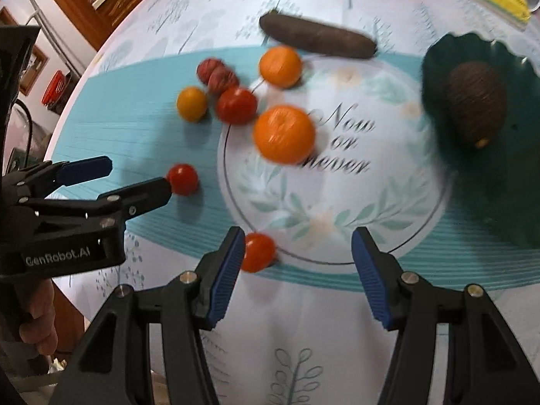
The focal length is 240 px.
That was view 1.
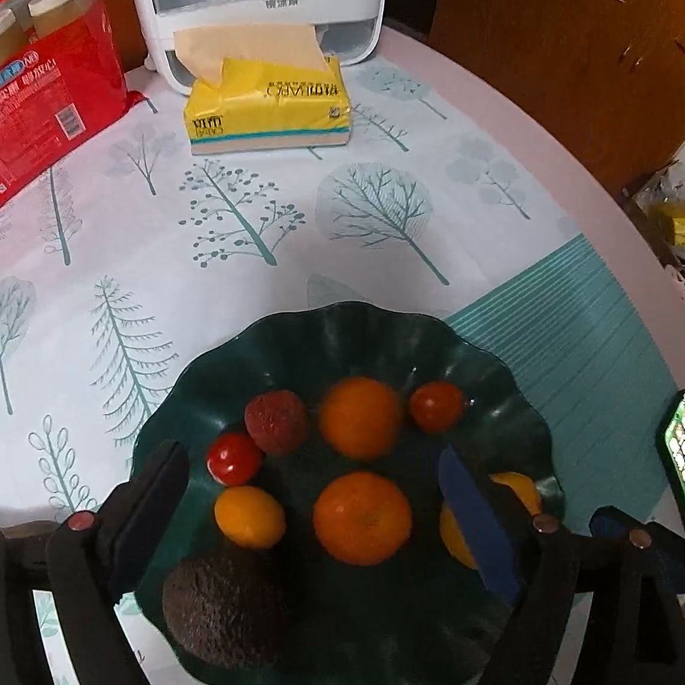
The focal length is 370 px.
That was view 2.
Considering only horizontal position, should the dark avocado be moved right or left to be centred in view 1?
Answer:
left
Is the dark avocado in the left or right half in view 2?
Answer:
left
